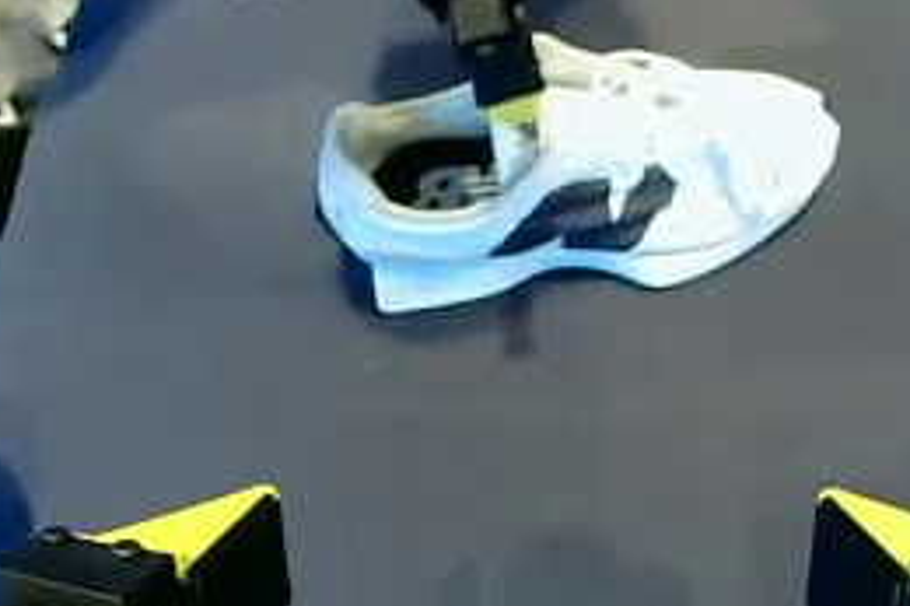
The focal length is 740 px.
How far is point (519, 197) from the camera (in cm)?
34.4
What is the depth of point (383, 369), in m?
0.400
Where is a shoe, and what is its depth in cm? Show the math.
Location: (670, 169)
Opposite edges: (567, 47), (589, 267)
Span in pixels = √((589 − 567)² + (267 − 47)²) = 221 px
Physical span ≈ 11.7 cm
Depth = focal length × physical span ÷ span in pixels = 740 × 11.7 ÷ 221 = 39.2 cm
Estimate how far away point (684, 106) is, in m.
0.372
